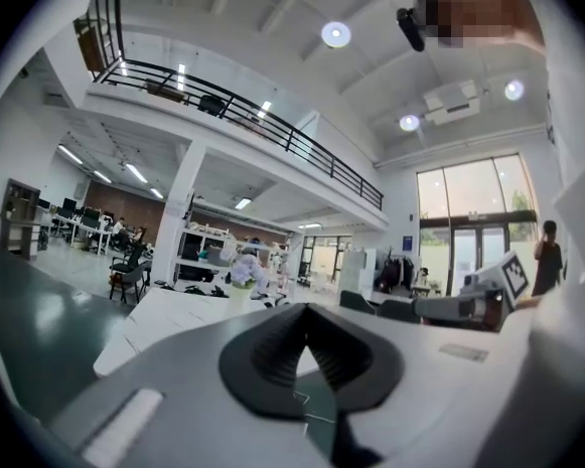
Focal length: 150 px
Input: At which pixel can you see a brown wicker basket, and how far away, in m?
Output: Brown wicker basket not visible
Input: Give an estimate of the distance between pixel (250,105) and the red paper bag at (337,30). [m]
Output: Red paper bag not visible
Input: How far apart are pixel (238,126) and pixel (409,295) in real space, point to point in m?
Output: 5.71 metres
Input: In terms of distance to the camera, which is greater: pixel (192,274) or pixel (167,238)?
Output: Pixel (192,274)
